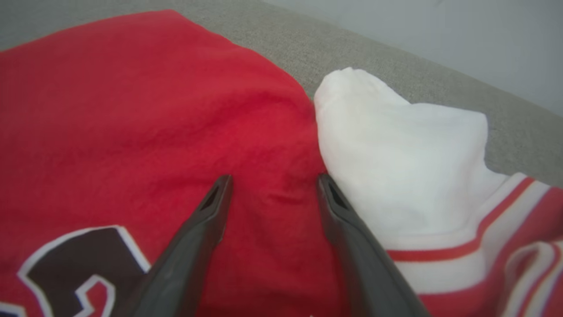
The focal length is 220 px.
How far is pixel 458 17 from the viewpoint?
0.799 ft

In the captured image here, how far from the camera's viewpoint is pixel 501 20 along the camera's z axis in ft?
0.730

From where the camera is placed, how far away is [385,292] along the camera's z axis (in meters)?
0.061

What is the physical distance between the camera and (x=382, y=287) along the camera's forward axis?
2.44 inches
